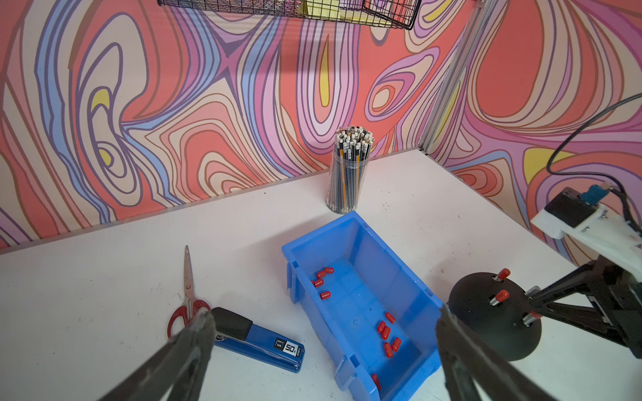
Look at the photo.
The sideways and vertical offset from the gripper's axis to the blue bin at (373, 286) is 10 cm right and 24 cm down.
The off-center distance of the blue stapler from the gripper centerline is 11 cm left.
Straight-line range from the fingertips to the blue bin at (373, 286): 36 cm.
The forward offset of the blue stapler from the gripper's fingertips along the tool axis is 13 cm.
